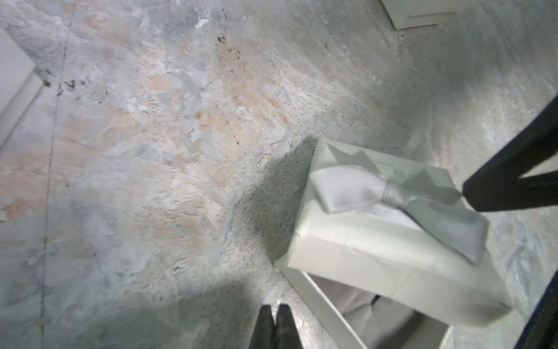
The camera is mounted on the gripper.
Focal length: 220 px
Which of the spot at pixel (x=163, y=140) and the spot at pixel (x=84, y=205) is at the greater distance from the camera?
The spot at pixel (x=163, y=140).
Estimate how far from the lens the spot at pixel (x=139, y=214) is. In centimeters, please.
11 cm.
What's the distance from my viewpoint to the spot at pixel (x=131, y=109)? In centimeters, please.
12 cm.
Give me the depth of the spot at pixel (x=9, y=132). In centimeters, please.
10 cm.
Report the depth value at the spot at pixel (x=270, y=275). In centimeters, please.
12 cm.
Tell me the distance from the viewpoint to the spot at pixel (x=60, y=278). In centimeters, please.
9 cm.
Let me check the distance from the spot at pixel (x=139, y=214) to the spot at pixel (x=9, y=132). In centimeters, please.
7 cm.
